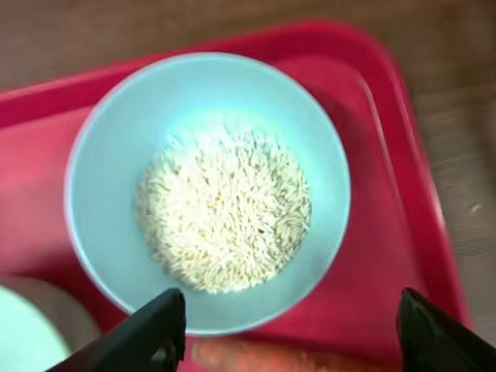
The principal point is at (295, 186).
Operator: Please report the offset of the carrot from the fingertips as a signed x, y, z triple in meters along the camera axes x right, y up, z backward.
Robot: (-0.032, -0.051, -0.073)
